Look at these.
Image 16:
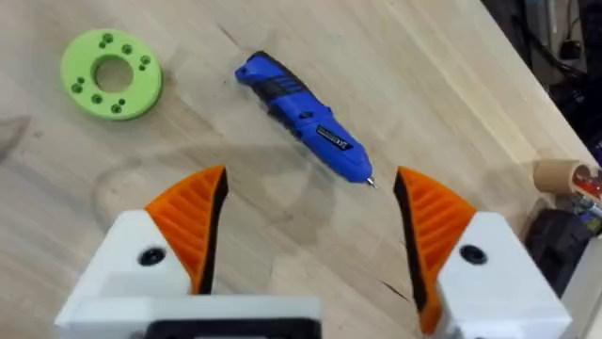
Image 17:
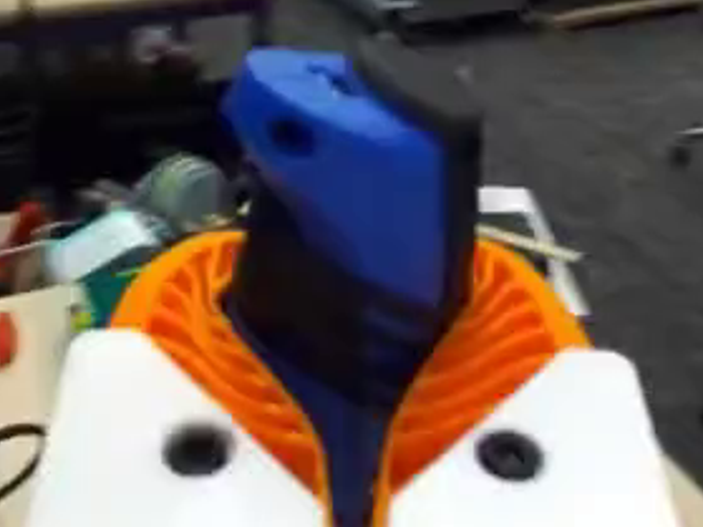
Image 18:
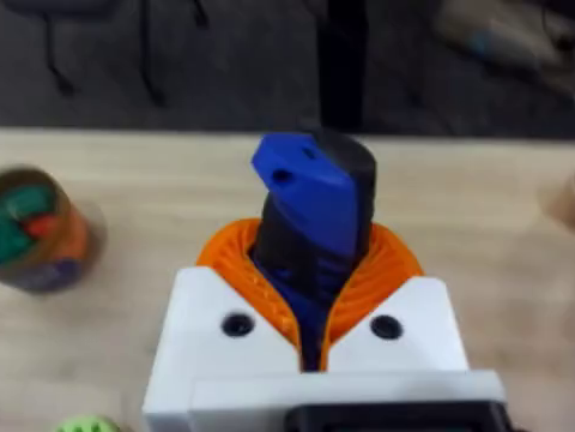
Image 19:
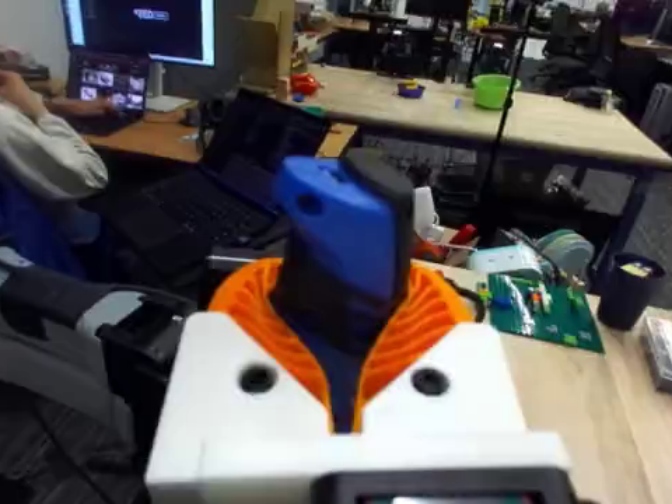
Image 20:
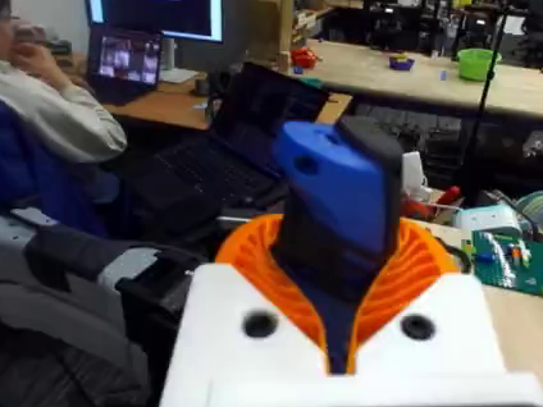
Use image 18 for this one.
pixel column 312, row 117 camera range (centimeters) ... 173.1
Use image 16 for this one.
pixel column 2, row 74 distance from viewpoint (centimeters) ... 30.2
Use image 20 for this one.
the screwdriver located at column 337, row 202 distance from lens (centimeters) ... 13.1
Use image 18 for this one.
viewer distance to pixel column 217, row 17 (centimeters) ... 201.7
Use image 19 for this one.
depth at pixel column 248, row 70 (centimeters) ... 204.2
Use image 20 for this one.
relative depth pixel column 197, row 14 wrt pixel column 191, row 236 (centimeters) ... 104.9
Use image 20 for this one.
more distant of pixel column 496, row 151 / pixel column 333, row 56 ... pixel column 333, row 56
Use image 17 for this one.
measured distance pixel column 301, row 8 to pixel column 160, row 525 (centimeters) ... 416.3
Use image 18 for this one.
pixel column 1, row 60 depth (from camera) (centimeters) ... 196.8
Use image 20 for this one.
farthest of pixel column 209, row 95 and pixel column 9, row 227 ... pixel column 209, row 95
